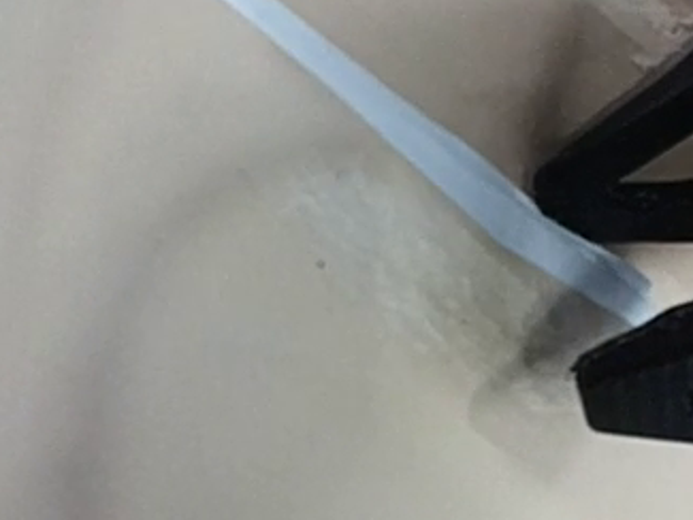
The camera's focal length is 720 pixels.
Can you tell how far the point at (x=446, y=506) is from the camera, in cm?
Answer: 11.1
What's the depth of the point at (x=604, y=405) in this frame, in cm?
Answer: 9.9
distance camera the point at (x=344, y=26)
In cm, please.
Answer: 12.0
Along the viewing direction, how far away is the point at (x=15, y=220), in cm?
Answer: 8.3
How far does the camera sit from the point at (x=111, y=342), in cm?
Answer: 8.7
